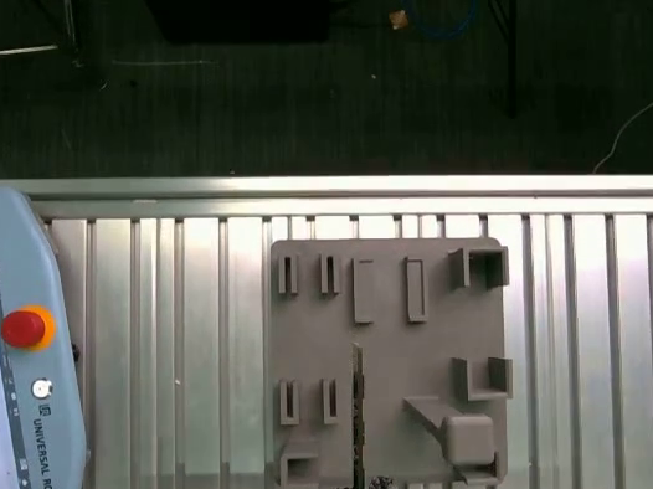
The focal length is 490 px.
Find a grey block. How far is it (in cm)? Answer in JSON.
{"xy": [418, 303], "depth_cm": 43.1}
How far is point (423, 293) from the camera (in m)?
0.43
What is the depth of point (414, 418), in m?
0.43
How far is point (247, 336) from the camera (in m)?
0.44
